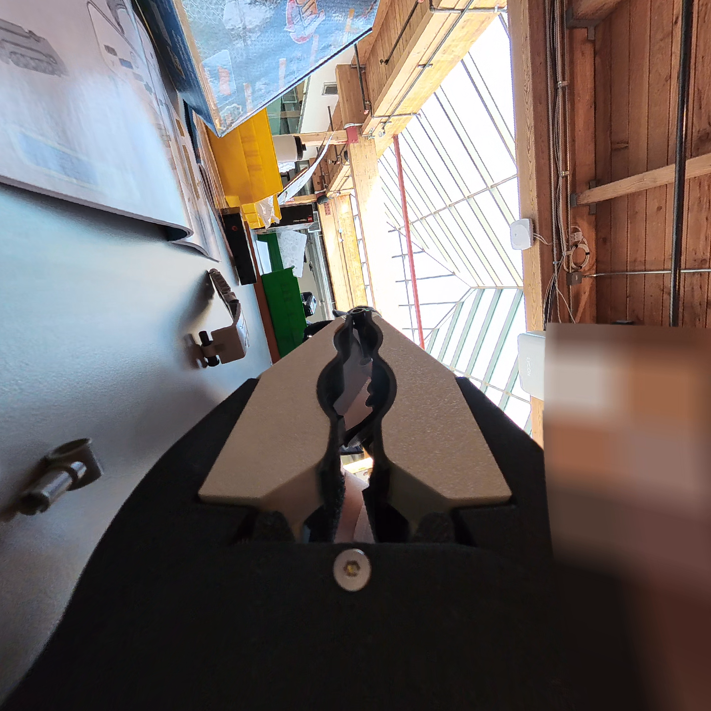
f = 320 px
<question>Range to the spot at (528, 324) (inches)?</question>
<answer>115.9 in</answer>
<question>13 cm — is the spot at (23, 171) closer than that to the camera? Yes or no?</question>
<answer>yes</answer>
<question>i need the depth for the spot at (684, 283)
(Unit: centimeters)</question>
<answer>218.5 cm</answer>
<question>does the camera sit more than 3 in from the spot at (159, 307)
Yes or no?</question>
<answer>yes</answer>
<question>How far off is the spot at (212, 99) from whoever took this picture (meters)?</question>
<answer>0.281 m</answer>
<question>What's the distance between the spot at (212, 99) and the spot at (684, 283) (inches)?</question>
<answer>121.9 in</answer>
